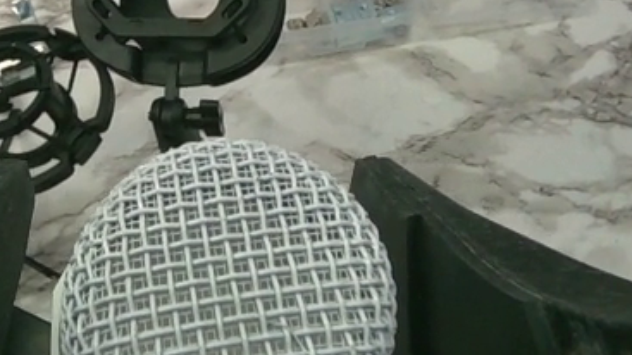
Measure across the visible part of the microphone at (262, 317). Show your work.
True span: about 4.2 cm
Opposite edges: (54, 317), (395, 317)
Span in the image = 395 - 54 = 341 px
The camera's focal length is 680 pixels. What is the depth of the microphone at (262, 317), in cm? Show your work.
Depth = focal length * true span / span in the image = 680 * 4.2 / 341 = 8.4 cm
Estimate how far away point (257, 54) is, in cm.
32.2
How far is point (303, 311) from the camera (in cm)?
7.8
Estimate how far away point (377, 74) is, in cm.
52.7
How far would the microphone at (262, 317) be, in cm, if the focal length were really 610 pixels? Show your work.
Depth = focal length * true span / span in the image = 610 * 4.2 / 341 = 7.5 cm
